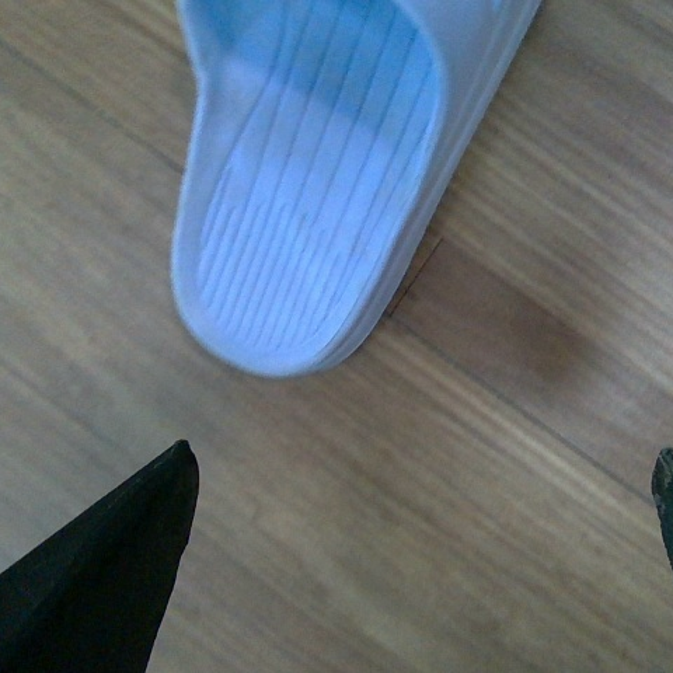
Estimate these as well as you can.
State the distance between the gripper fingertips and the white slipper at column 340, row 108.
Approx. 5in

